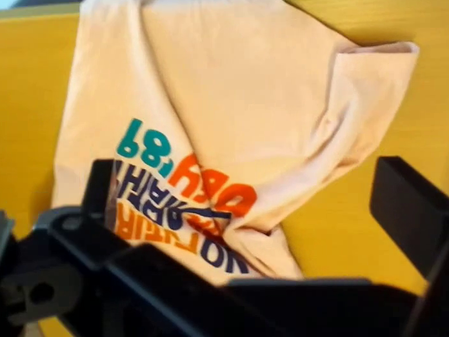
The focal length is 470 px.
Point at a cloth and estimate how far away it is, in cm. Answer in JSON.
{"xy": [237, 104], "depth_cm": 46.0}
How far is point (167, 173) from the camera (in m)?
0.52
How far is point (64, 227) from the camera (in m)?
0.11
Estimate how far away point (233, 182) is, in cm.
51.3
